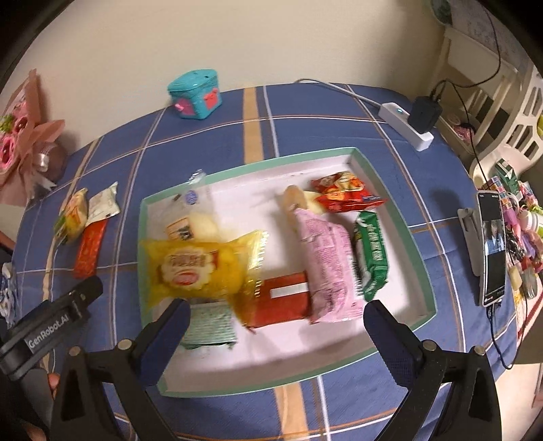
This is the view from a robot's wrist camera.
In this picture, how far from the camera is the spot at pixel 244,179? 9.9in
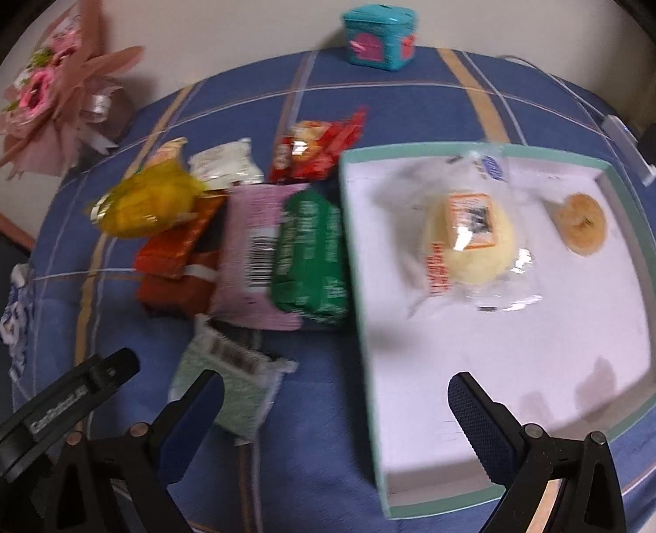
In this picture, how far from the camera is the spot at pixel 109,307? 8.1in
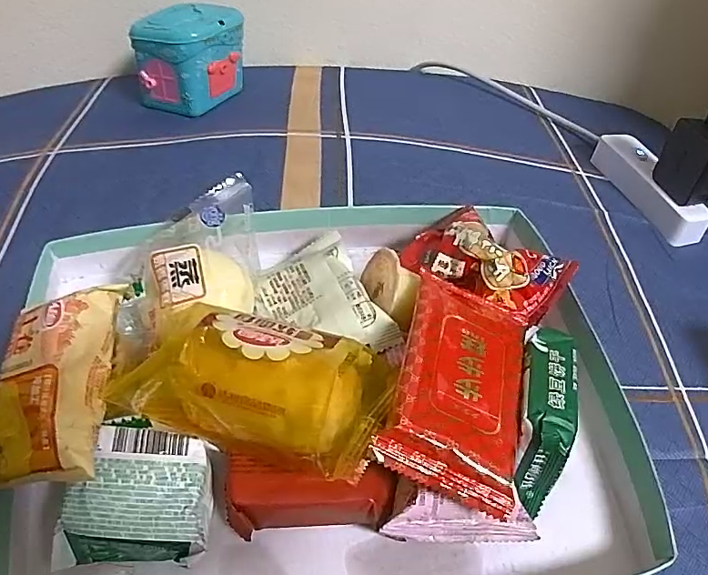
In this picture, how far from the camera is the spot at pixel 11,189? 14.8in
